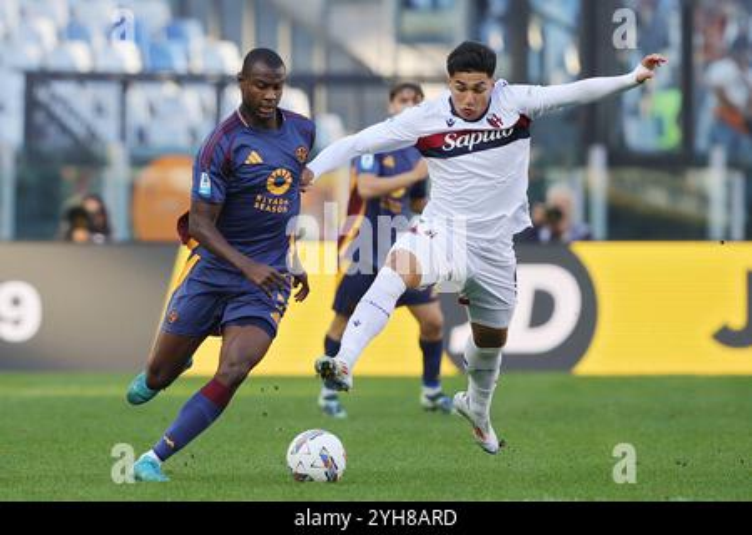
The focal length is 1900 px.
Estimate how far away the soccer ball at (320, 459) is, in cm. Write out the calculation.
Opposite edges: (285, 456), (346, 456)
Physical size: about 31.5 cm
Apparent size = 346 - 285 = 61 px
Distance from the camera = focal length * physical size / apparent size = 1900 * 31.5 / 61 = 981.1 cm
